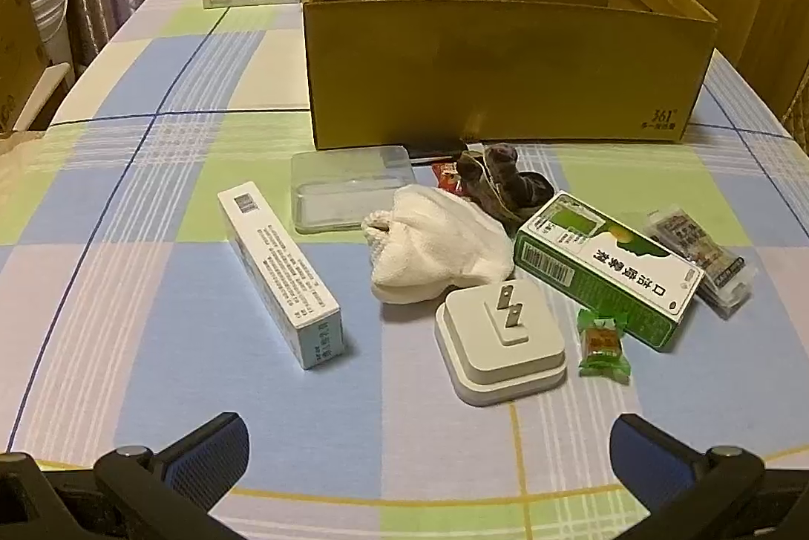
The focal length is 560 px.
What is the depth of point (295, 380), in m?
0.295
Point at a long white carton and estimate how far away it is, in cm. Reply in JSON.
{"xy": [298, 299], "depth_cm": 28.3}
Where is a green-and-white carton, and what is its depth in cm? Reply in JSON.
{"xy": [595, 259], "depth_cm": 32.8}
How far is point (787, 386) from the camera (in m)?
0.306
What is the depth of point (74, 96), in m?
0.484
